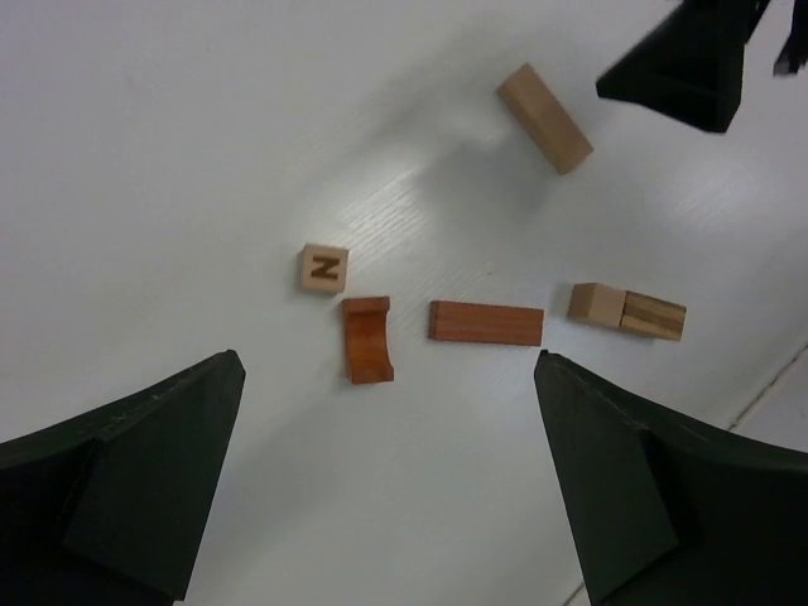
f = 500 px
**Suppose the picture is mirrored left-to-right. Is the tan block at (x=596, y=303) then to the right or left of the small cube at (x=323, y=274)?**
left

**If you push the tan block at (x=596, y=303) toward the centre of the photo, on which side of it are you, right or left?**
right

